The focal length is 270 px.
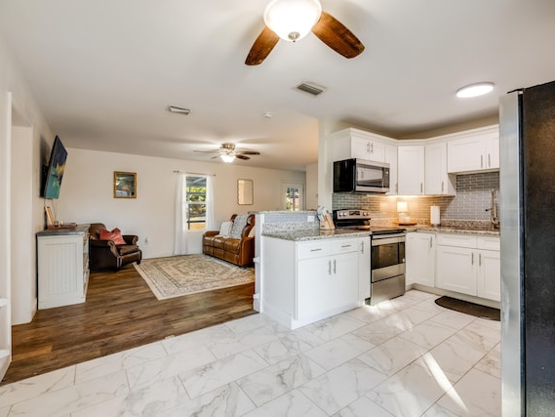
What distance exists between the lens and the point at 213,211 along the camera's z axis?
6979 mm

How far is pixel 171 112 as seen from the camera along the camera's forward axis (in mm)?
3461

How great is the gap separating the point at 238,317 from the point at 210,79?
2.41 meters

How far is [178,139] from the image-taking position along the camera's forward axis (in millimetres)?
4721

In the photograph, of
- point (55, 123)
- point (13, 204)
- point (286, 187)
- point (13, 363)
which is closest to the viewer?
point (13, 363)

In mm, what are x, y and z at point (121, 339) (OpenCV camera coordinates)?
(-1383, 1159, 2391)

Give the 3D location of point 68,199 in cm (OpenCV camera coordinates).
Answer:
(-414, -18, 536)

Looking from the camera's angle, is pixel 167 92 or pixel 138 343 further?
pixel 167 92

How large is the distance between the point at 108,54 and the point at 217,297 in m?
2.76

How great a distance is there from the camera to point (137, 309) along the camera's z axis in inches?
122

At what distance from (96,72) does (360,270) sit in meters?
3.27

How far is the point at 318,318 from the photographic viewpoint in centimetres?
273

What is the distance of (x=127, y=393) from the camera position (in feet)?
5.57

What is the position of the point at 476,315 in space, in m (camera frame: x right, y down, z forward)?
(2.13, 1.15, 2.86)

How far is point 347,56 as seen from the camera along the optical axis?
5.93 ft

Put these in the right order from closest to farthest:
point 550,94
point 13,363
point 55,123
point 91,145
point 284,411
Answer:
point 550,94, point 284,411, point 13,363, point 55,123, point 91,145

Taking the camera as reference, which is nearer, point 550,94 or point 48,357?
point 550,94

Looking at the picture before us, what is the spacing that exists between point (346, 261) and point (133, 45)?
272 cm

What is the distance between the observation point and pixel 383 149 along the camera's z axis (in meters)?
3.80

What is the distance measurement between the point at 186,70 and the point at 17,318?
2.99 m

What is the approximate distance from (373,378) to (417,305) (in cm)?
170

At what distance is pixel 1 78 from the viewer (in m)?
1.87

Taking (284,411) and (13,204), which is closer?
(284,411)
